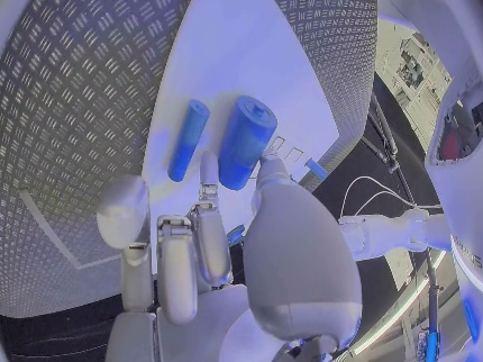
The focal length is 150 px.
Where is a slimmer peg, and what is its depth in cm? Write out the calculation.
Pixel: (187, 138)
Opposite edges: (172, 179), (201, 102)
Apparent size = √((201 - 172)² + (179 - 102)²) = 82 px
Real size ≈ 4.9 cm
Depth = focal length × real size / apparent size = 150 × 4.9 / 82 = 9.0 cm
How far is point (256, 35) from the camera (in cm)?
7.3
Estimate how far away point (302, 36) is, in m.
0.087
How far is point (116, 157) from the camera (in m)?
0.086
